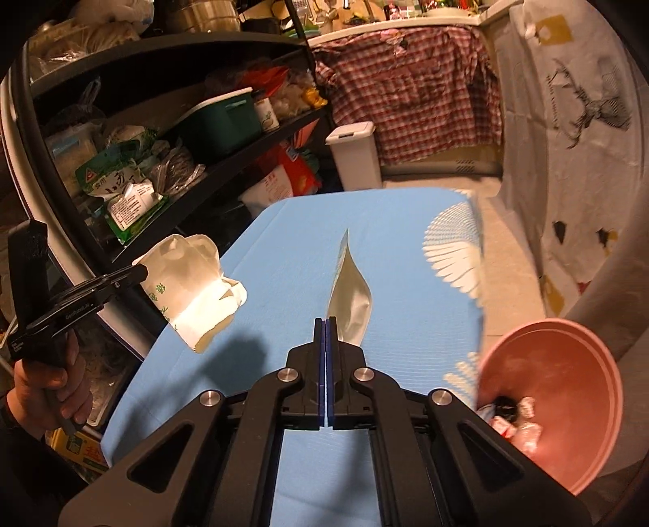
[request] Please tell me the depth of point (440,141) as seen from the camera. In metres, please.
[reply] approximately 0.968 metres
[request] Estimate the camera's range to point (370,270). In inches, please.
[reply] approximately 13.7 inches
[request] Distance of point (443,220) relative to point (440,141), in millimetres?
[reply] approximately 845 millimetres
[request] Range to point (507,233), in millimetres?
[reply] approximately 724 millimetres
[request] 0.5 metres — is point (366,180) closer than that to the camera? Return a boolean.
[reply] false
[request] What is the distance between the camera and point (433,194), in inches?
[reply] approximately 17.8 inches
